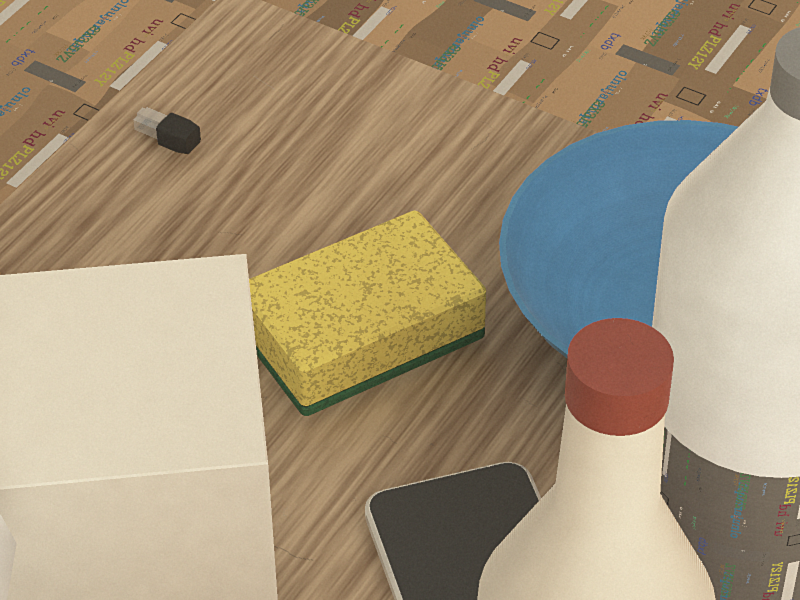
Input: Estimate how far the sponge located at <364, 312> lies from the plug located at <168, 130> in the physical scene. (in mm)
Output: 177 mm
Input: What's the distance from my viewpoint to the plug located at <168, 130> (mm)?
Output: 1141 mm
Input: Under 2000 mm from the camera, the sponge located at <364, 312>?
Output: Yes
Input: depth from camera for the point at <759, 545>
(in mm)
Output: 829 mm
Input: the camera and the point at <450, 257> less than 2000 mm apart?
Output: Yes
